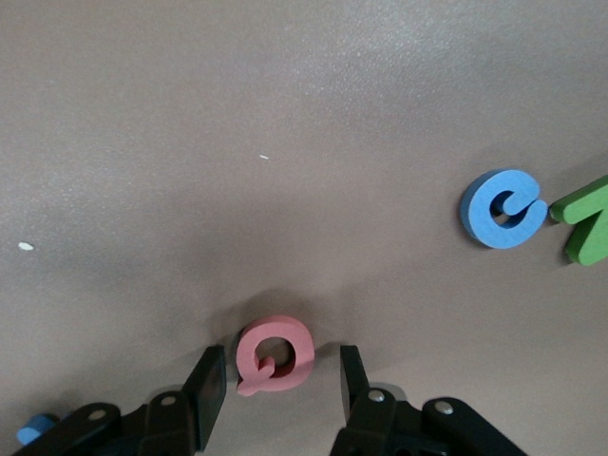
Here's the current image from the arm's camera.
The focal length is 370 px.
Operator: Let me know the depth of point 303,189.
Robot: 14.6 cm.
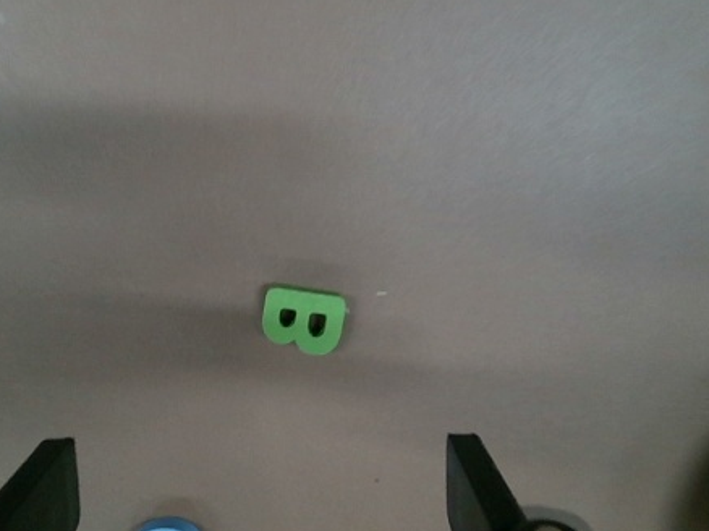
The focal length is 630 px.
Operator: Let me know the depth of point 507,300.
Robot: 25.5 cm.
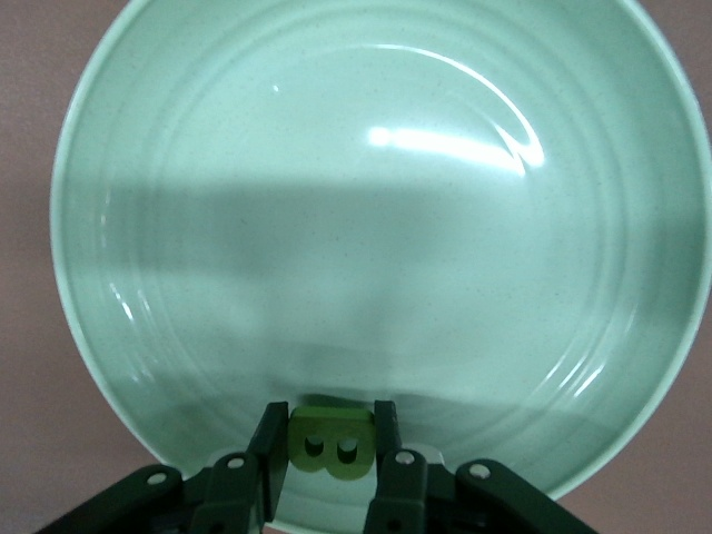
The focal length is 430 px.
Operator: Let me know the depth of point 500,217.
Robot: 14.4 cm.
